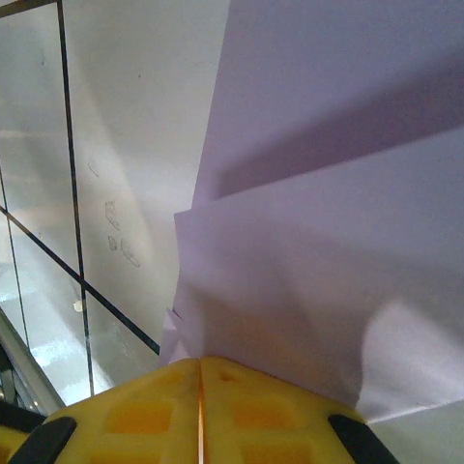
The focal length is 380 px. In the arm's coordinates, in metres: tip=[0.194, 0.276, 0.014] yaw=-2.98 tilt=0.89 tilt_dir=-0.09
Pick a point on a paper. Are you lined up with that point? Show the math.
Paper: pixel (347, 222)
Where the gripper would land if lowered vertically: (215, 368)
Gap right in the image ≈ 0.032 m
Gap up in the image ≈ 0.043 m
Image right, in the arm's axes = (cos(yaw), sin(yaw)) = (cos(-2.98), sin(-2.98)) = (-0.987, -0.161)
Image up, in the arm's axes = (-sin(yaw), cos(yaw)) = (0.161, -0.987)
Move = gap right × image right + gap up × image up = 0.032 × (-0.987, -0.161) + 0.043 × (0.161, -0.987) = (-0.025, -0.048) m
New position = tip + move = (0.194, 0.276) + (-0.025, -0.048) = (0.169, 0.228) m
Distance to move = √((-0.025)² + (-0.048)²) = 0.054 m
Lined up (within 0.02 m)? 0.054 ≥ 0.02, so no
